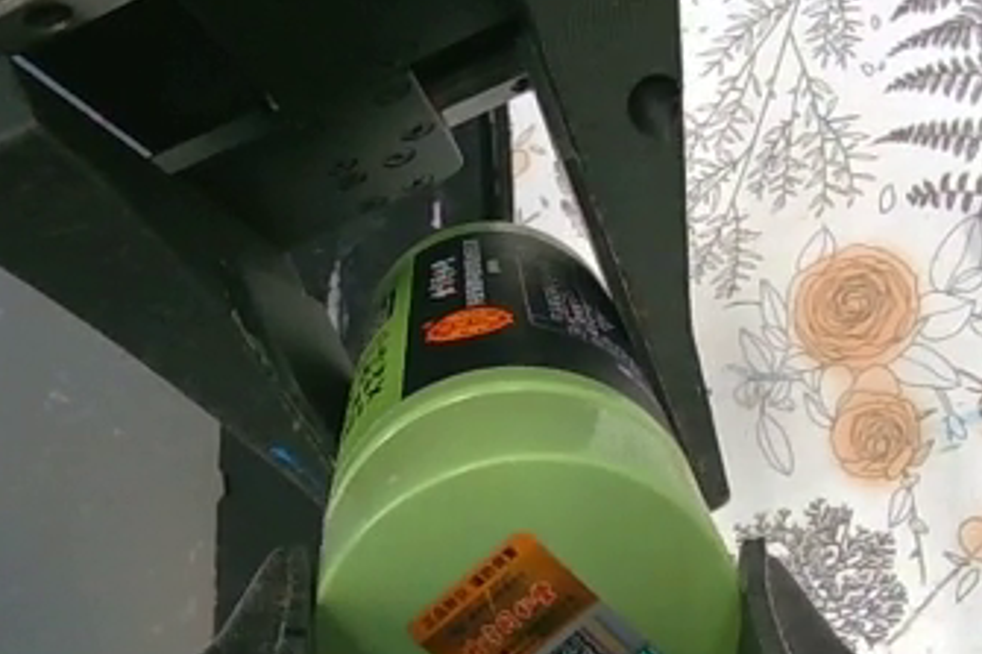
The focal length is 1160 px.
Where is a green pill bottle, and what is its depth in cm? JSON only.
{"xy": [532, 605], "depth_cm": 12.8}
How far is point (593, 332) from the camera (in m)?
0.165
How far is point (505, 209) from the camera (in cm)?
41.6
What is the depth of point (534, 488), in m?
0.123
